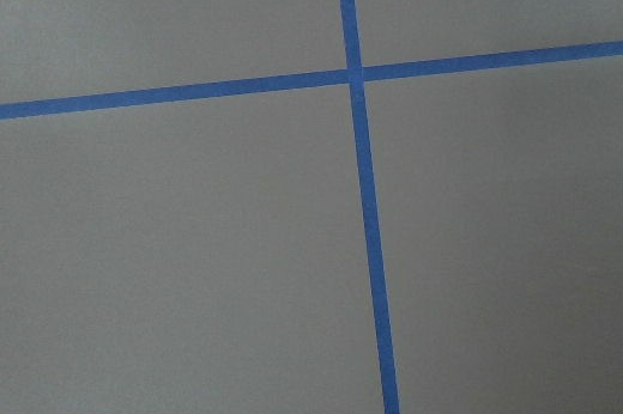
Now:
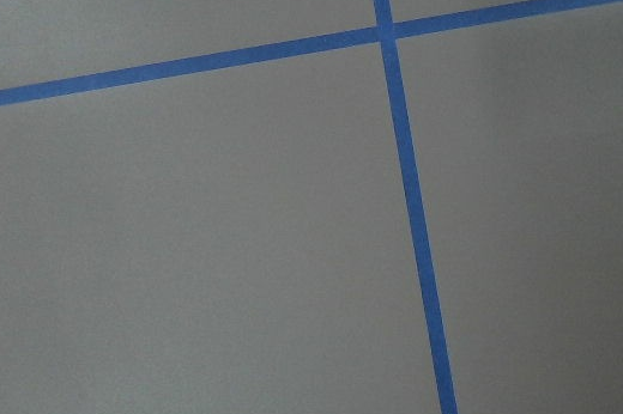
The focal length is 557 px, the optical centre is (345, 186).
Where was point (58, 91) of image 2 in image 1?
[44, 110]
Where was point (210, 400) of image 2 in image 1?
[167, 412]
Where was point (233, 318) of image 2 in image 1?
[194, 335]
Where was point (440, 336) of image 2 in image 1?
[390, 362]
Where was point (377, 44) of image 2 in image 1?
[347, 85]
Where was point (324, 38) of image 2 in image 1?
[297, 77]
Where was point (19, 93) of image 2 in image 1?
[7, 110]
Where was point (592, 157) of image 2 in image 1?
[539, 201]
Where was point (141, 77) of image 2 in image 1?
[124, 102]
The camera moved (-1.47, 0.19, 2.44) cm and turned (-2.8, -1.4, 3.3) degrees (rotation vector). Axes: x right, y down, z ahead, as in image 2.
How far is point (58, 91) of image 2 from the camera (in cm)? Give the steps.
In image 1: (44, 110)
Lens distortion: small
Without the rotation = (44, 110) rotated by (2.8, 1.4, -3.3) degrees = (55, 100)
Parallax in y = 100 - 91 = 9 px, too small to triangulate
Depth by eye ≈ 35.2 cm
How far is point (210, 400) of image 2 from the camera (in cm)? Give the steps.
In image 1: (167, 412)
Lens distortion: small
Without the rotation = (167, 412) rotated by (2.8, 1.4, -3.3) degrees = (197, 389)
Parallax in x = 197 - 210 = -13 px
Pixels from centre = 197 - 345 = -148 px
Depth = (focal length * move right - pixels from centre * move ahead) / parallax = (557 * (-1.47) - (-148) * 2.44) / (-13) = (-818.79 - (-361.12)) / (-13) = -457.67 / (-13) = 35.2 cm
